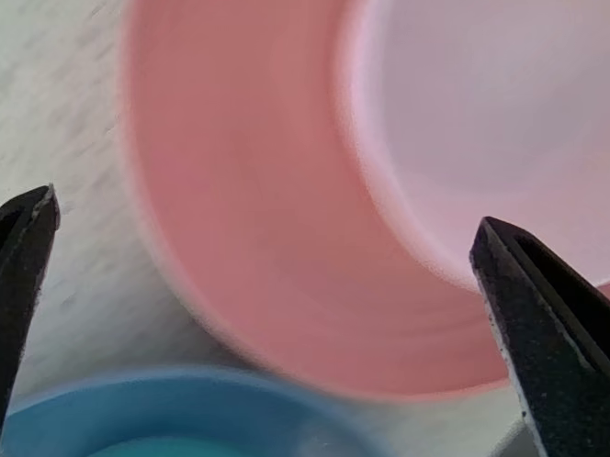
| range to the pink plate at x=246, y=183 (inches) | 7 |
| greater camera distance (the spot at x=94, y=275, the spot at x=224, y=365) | spot at x=224, y=365 |
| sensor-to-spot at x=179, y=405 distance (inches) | 8 |
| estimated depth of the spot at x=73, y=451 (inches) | 8 |
